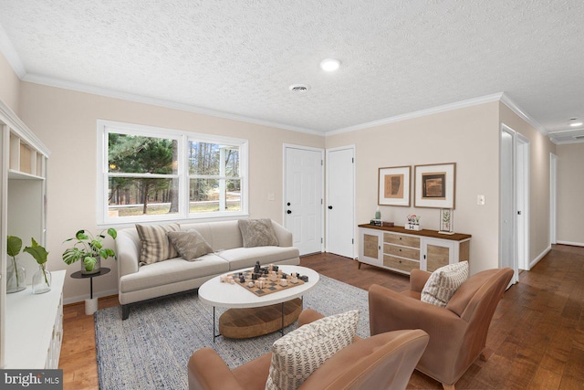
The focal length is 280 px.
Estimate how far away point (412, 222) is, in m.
4.066
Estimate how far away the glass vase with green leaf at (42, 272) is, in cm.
198.6
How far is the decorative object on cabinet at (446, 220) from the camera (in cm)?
380.9
